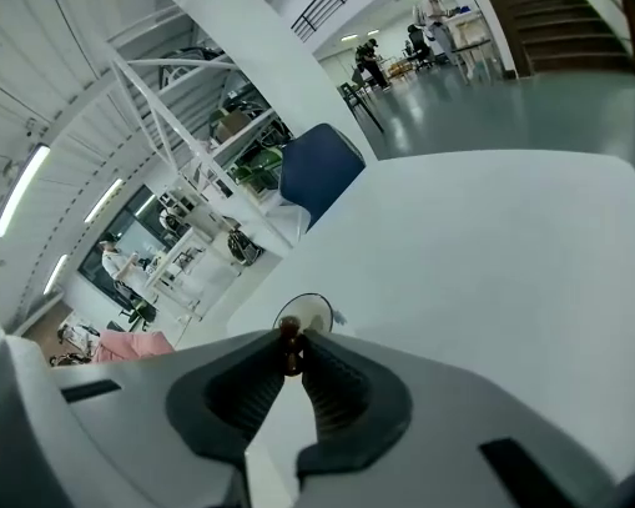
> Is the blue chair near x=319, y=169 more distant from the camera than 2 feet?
Yes
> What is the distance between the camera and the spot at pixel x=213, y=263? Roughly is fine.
10 feet
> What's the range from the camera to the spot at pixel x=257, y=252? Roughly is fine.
7 feet
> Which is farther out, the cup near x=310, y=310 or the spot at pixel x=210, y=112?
The spot at pixel x=210, y=112
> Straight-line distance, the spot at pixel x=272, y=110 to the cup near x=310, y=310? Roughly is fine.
4 feet
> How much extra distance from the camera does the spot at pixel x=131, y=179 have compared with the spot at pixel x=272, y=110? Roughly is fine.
8 feet
